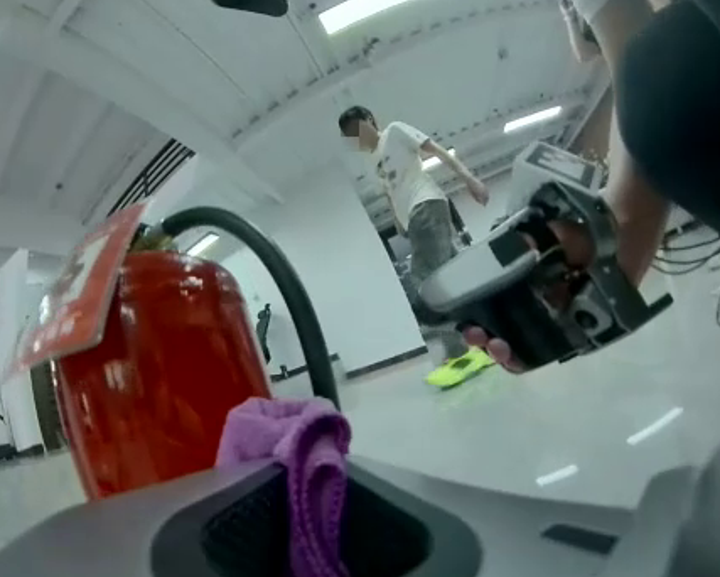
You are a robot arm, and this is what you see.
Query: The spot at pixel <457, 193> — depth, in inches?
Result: 213.6 in.
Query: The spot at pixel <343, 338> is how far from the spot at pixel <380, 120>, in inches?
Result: 113.6 in.
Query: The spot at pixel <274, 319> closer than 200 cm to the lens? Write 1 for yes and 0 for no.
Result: 0
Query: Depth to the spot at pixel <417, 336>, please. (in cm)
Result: 303.3 cm.
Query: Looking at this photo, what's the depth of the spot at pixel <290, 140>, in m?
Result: 2.847 m.
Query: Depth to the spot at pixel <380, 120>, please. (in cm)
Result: 317.4 cm.
